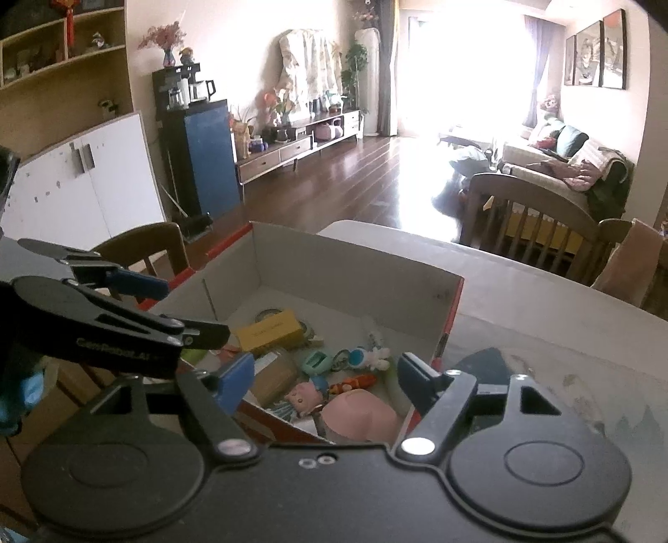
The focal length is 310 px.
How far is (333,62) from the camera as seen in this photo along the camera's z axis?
3236 mm

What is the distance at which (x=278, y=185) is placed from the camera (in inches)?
110.83

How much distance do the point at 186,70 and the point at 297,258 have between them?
226.0 centimetres

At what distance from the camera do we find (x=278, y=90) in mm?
2755

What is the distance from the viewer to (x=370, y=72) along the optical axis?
3.684 meters

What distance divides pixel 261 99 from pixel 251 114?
0.735 feet

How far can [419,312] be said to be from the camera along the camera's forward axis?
13.55 inches

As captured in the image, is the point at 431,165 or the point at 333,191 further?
the point at 431,165

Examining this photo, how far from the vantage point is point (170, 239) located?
25.43 inches

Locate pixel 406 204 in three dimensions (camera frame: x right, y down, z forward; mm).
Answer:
(657, -674, 2452)

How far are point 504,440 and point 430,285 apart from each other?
0.278m

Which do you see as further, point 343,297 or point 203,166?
point 203,166

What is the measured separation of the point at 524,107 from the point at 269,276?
15.566 feet

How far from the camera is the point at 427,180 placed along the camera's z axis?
288.4 centimetres

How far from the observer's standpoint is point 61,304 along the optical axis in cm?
9.8

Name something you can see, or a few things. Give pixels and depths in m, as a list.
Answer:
- doll [303,397]: 0.288 m

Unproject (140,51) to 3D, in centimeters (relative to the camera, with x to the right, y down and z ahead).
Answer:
(-130.1, -163.0, 139.1)

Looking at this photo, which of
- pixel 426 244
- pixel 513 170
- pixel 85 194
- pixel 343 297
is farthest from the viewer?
pixel 513 170
